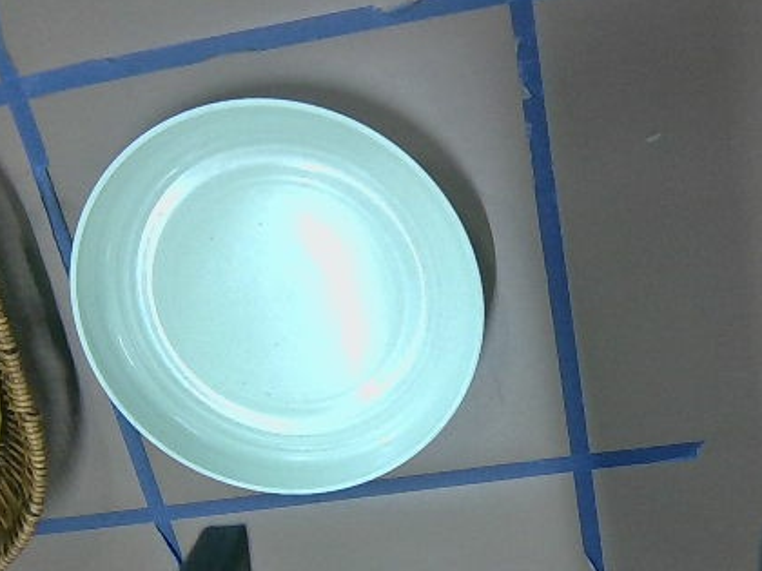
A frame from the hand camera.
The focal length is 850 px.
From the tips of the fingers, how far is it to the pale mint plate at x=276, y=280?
I estimate 27.9 cm.
